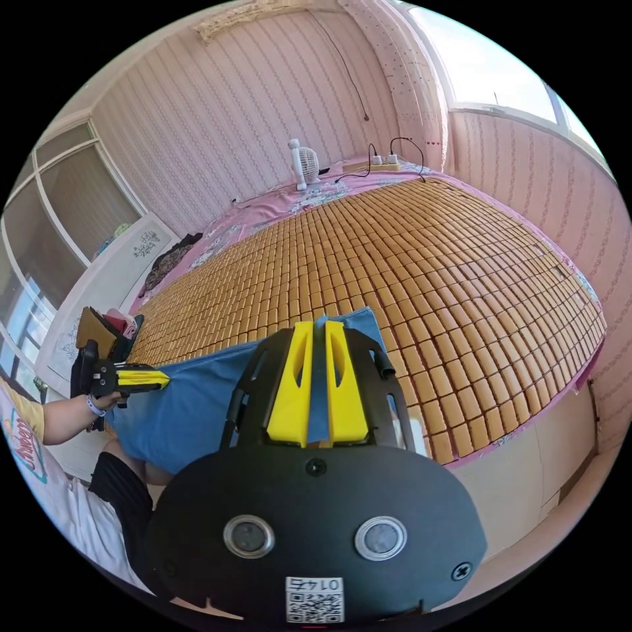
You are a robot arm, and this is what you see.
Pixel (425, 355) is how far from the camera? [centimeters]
24.2 centimeters
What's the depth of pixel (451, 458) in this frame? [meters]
0.153 meters
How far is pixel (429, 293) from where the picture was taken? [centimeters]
29.4 centimeters
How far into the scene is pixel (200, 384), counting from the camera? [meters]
0.357 meters
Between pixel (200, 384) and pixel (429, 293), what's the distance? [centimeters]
51.1 centimeters
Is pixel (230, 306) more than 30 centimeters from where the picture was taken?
Yes
